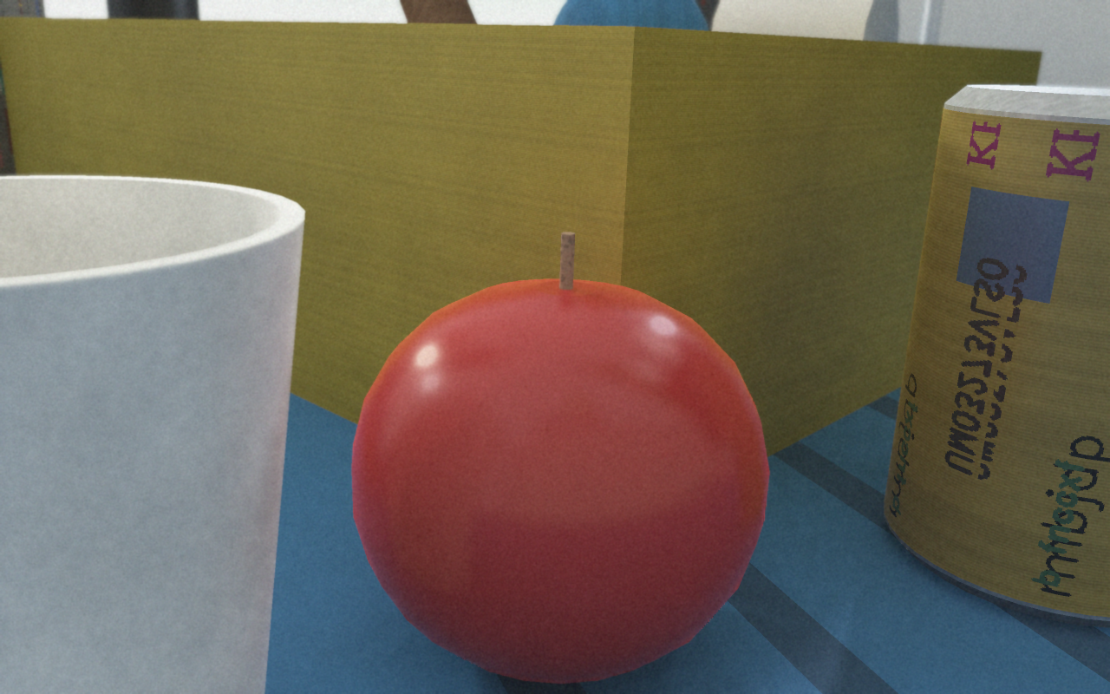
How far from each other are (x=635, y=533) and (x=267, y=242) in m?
0.07

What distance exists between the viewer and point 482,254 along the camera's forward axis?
0.24 metres

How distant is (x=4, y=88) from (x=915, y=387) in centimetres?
44.7

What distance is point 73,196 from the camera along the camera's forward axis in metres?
0.15

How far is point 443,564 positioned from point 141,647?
5.1 cm

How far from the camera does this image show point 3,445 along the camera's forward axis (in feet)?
0.31

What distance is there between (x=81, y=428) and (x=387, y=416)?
0.225 feet

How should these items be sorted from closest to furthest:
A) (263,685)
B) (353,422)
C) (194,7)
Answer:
1. (263,685)
2. (353,422)
3. (194,7)

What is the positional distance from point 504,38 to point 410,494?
0.12 meters

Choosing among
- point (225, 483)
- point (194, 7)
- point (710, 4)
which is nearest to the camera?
point (225, 483)

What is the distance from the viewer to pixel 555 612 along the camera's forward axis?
15.1 centimetres

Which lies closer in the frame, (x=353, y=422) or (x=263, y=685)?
(x=263, y=685)

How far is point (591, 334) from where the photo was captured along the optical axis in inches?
6.26

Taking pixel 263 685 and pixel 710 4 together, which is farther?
pixel 710 4

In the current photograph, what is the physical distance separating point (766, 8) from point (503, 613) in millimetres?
406

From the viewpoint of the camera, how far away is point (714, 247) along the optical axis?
23.9 cm

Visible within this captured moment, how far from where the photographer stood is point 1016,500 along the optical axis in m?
0.20

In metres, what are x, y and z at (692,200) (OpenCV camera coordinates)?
(0.033, -0.035, 0.228)

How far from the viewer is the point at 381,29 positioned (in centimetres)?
25.4

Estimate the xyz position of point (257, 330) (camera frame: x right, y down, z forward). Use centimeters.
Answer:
(-3.5, -0.2, 11.4)

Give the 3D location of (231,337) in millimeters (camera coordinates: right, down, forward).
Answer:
(-37, -1, 109)

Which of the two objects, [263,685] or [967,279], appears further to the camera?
[967,279]

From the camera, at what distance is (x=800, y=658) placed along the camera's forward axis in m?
0.19
